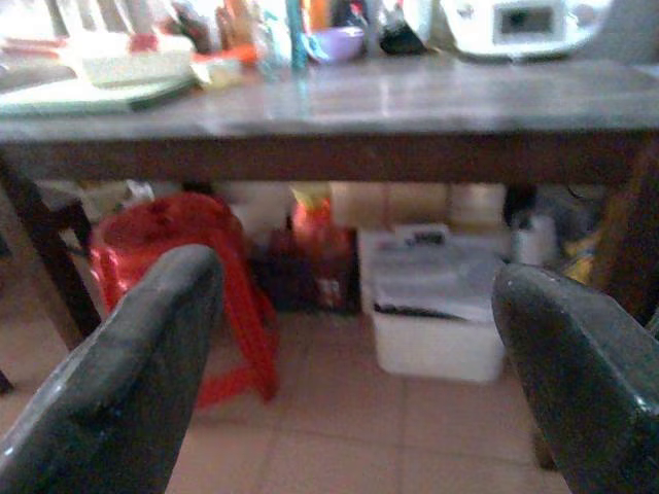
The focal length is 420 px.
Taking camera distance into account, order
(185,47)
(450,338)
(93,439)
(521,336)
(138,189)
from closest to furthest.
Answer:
(93,439) < (521,336) < (185,47) < (450,338) < (138,189)

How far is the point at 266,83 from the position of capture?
0.773 metres

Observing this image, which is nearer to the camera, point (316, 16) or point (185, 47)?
point (185, 47)

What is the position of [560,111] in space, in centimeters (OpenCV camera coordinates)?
(25.6, -15.0, 46.7)

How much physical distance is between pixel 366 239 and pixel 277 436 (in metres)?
0.535

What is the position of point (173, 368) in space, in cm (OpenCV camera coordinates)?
(-2.7, 2.1, 7.1)

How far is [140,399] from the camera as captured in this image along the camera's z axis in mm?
61

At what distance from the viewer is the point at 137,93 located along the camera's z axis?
0.658 meters

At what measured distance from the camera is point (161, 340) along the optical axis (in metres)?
0.066

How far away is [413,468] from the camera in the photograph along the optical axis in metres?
0.876

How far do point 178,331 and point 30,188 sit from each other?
34.45 inches

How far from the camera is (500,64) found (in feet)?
2.532

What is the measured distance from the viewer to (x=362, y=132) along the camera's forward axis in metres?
0.503

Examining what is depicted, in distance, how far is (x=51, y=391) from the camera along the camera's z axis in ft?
0.186

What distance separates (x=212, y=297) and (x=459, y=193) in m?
1.044

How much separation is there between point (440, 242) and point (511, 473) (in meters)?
0.526

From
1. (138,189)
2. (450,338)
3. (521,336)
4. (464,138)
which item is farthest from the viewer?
(138,189)

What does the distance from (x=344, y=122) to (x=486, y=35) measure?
0.457m

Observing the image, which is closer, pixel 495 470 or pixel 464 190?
pixel 495 470

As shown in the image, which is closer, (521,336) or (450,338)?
(521,336)

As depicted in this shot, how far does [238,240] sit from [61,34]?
86.8 centimetres

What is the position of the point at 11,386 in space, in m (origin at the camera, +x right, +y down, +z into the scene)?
(-0.872, 0.385, 1.130)

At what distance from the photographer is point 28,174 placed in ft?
2.245
